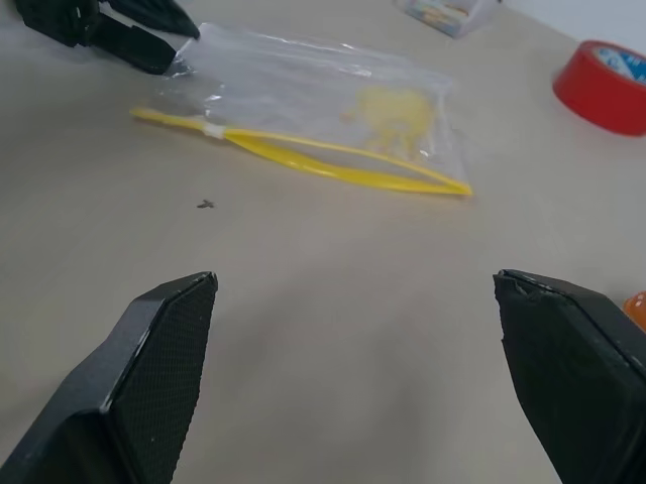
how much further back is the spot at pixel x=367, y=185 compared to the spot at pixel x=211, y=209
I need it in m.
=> 0.04 m
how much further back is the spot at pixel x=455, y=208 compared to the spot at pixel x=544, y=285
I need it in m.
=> 0.19 m
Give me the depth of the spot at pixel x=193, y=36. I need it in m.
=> 0.29 m
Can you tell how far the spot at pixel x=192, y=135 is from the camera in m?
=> 0.25 m
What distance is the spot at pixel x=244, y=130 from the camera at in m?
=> 0.26 m
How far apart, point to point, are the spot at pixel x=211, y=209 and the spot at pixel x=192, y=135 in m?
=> 0.07 m
